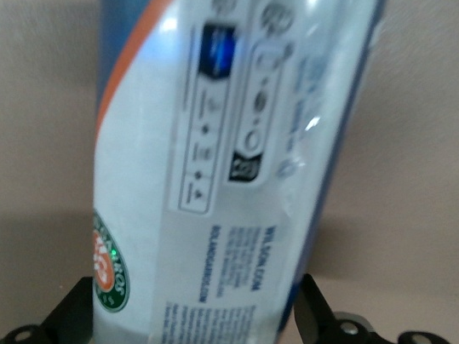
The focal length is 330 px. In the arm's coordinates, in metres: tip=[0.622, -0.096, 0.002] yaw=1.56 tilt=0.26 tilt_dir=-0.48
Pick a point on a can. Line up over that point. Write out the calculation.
Can: pixel (217, 168)
Spot straight below the gripper: (197, 280)
Offset right in the image ≈ 0.018 m
Offset up in the image ≈ 0.082 m
Image right, in the arm's axes = (cos(yaw), sin(yaw)) = (cos(1.56), sin(1.56)) = (0.011, 1.000)
Image up, in the arm's axes = (-sin(yaw), cos(yaw)) = (-1.000, 0.011)
Move = offset right × image right + offset up × image up = 0.018 × (0.011, 1.000) + 0.082 × (-1.000, 0.011) = (-0.082, 0.019) m
Goal = tip + move = (0.622, -0.096) + (-0.082, 0.019) = (0.540, -0.077) m
Length of the move = √((-0.082)² + 0.019²) = 0.084 m
Lined up already (within 0.02 m)? 0.084 ≥ 0.02, so no
